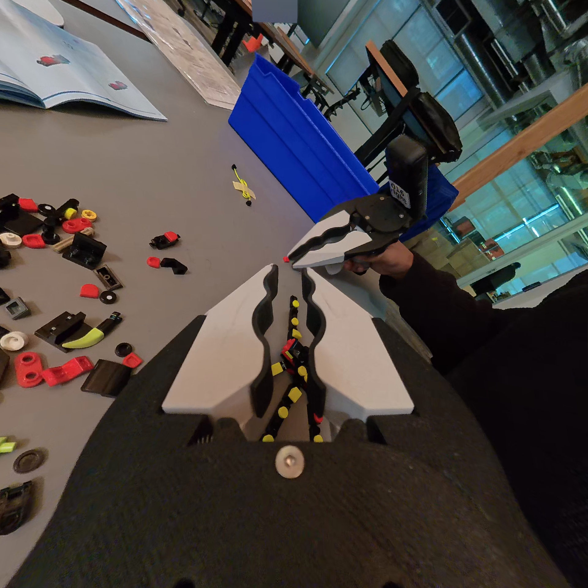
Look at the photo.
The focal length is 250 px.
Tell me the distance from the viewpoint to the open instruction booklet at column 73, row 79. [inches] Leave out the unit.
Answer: 8.2
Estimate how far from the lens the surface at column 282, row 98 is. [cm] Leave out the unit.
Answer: 36.8
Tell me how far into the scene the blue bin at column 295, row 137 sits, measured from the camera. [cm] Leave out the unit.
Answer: 39.1
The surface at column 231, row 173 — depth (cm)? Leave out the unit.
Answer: 33.8
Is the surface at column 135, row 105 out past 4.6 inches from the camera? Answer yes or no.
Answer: yes
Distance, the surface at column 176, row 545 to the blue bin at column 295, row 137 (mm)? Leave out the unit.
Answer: 455
